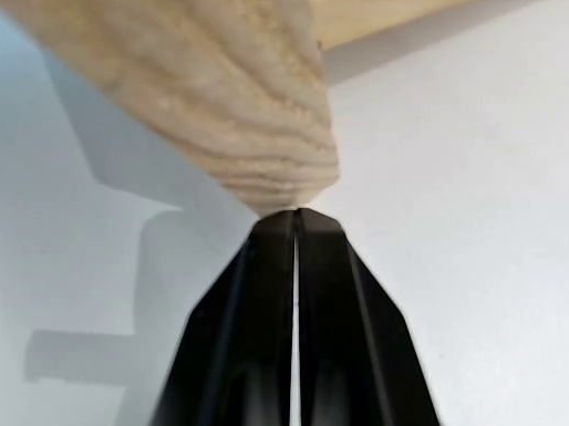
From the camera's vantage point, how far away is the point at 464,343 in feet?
0.369

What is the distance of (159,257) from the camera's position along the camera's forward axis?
113mm

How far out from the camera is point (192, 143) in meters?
0.072

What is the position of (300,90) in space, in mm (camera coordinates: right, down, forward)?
(4, -27, 73)

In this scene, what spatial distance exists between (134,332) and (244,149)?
7.0cm

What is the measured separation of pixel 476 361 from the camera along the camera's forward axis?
110mm

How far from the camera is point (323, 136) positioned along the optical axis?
84 millimetres

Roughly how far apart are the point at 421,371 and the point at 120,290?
9.4 centimetres

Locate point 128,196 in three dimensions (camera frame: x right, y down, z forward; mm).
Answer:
(-57, -6, 122)

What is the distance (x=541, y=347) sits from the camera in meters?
0.111

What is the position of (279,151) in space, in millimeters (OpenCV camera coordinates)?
(-1, -15, 80)

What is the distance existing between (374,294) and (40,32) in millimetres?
81

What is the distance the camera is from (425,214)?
5.09 inches

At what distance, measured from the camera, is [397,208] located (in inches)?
5.12

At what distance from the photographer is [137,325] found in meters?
0.106
